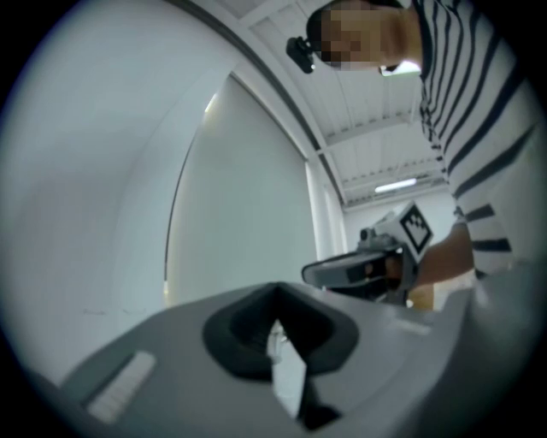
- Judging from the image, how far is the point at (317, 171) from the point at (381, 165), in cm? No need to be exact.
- Straight line: 198 cm.
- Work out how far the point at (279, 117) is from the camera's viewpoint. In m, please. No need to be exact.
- Close to 1.19 m.
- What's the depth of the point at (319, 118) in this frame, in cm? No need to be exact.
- The point at (319, 118) sits about 148 cm away.
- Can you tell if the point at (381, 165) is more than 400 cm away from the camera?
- no
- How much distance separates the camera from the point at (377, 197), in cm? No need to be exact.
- It's about 357 cm away.
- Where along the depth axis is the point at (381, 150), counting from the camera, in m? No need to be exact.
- About 1.92 m from the camera.
